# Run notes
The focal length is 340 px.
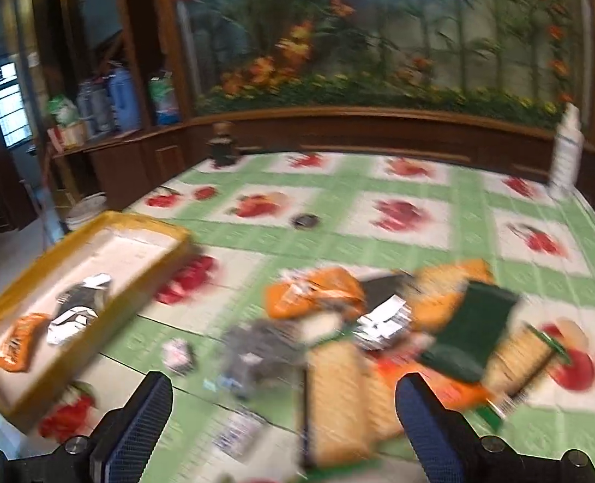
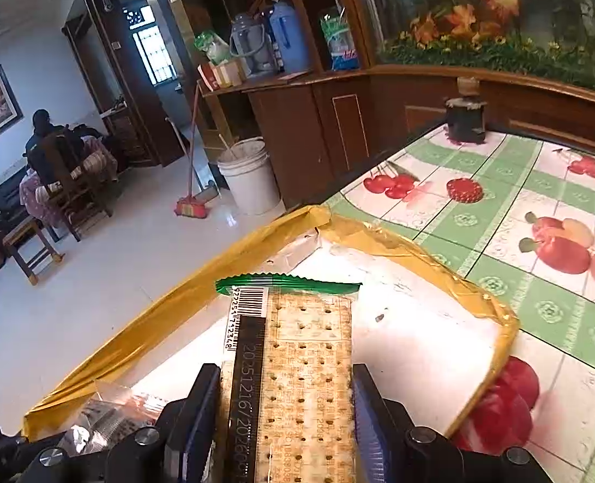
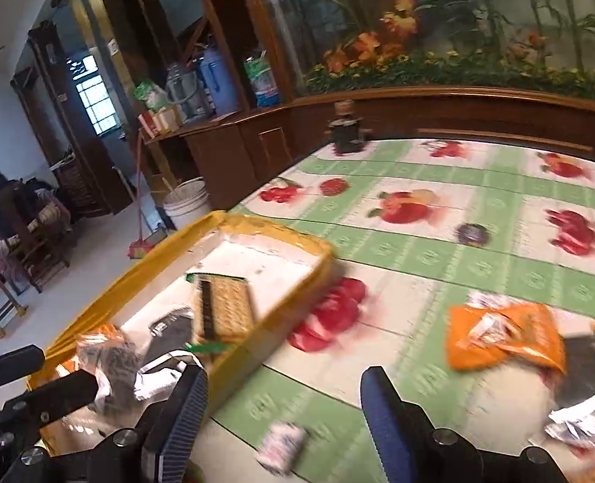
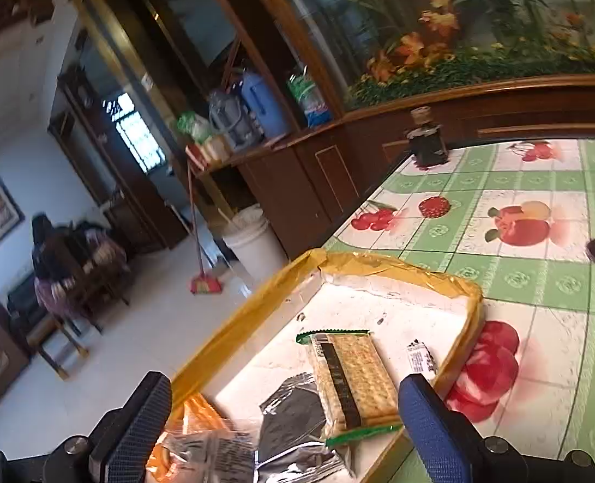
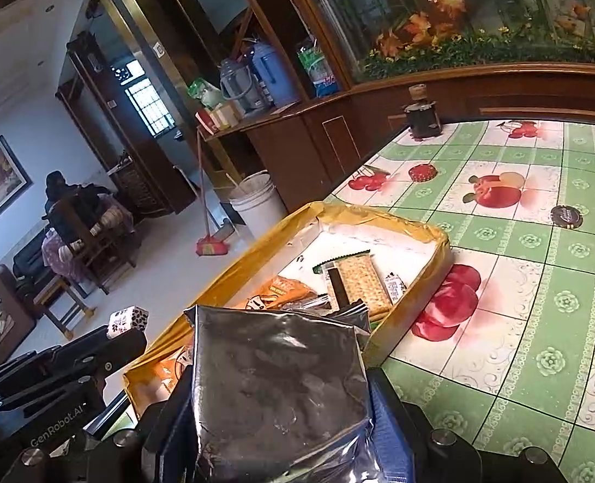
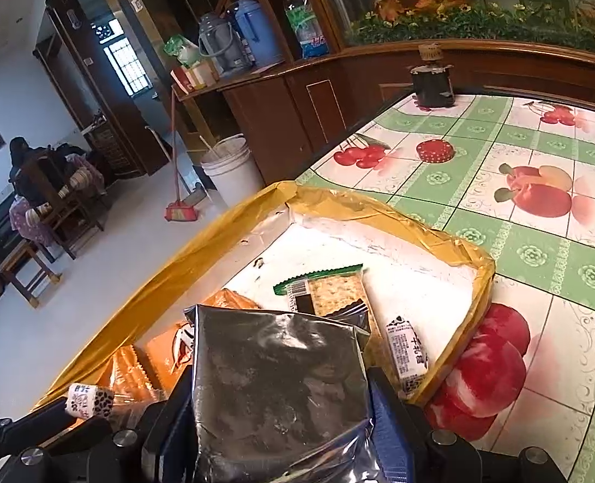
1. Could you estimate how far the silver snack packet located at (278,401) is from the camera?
Approximately 9.1 centimeters.
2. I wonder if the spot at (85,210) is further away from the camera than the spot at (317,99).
yep
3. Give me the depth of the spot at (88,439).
Roughly 12.1 centimeters.
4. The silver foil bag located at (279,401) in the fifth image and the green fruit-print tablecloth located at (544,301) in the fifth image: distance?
My estimate is 23.5 centimeters.
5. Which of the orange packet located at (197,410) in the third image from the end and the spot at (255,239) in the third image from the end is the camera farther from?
The spot at (255,239) in the third image from the end sits farther back.
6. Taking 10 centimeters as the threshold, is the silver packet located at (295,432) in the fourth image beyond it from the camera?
yep
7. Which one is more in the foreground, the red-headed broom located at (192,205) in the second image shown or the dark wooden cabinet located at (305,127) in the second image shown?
Looks like the dark wooden cabinet.
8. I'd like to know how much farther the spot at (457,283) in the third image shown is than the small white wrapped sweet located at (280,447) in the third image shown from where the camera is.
Around 9.5 centimeters deeper.
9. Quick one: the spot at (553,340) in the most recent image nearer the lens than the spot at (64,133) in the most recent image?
yep
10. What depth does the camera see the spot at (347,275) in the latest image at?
That's 21.0 centimeters.
